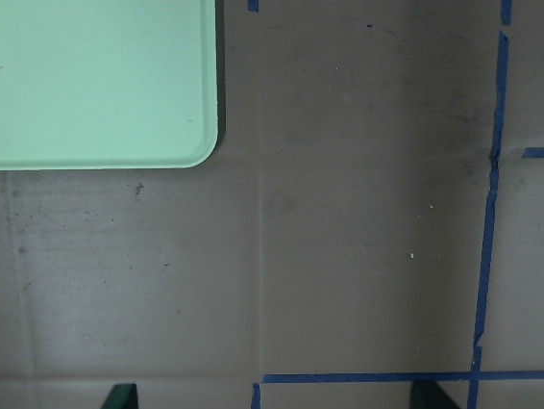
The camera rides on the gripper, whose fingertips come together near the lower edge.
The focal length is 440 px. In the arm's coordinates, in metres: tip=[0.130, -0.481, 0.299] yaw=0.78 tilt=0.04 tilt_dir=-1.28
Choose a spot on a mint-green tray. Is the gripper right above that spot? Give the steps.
Mint-green tray: pixel (42, 84)
Where the gripper would land: (256, 251)
Gap right in the image ≈ -0.201 m
Gap up in the image ≈ 0.168 m
Image right, in the arm's axes = (cos(yaw), sin(yaw)) = (cos(0.78), sin(0.78)) = (0.711, 0.703)
Image up, in the arm's axes = (-sin(yaw), cos(yaw)) = (-0.703, 0.711)
Move = gap right · image right + gap up · image up = -0.201 · (0.711, 0.703) + 0.168 · (-0.703, 0.711) = (-0.261, -0.022) m
Target = tip + move = (0.130, -0.481) + (-0.261, -0.022) = (-0.131, -0.503) m
Length of the move = √((-0.261)² + (-0.022)²) = 0.262 m
Lined up (within 0.02 m)? 0.262 ≥ 0.02, so no
